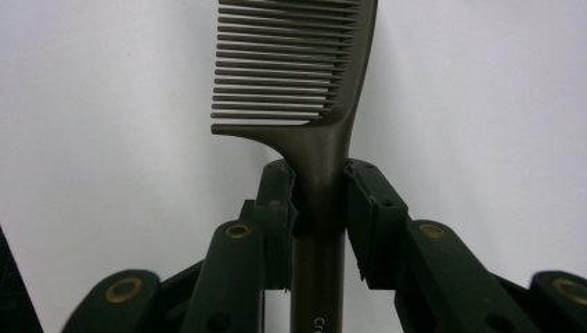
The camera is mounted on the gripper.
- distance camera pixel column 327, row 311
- About 87 millimetres
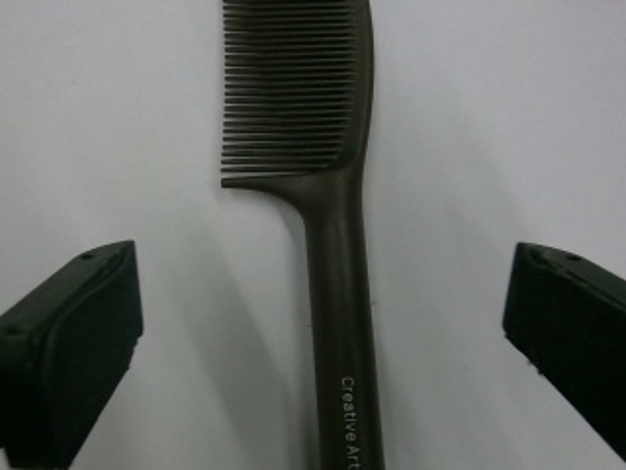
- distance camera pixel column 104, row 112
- About 138 millimetres
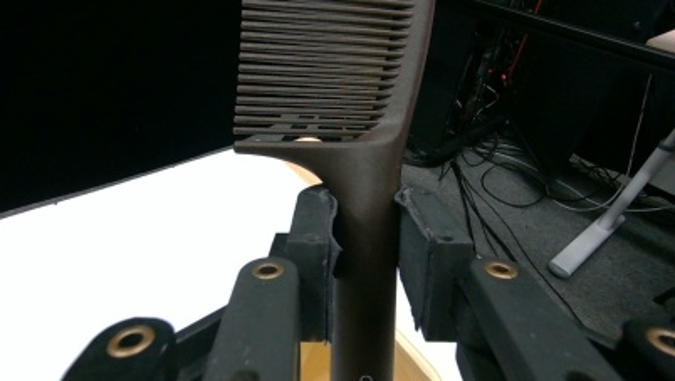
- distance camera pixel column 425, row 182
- About 1596 millimetres
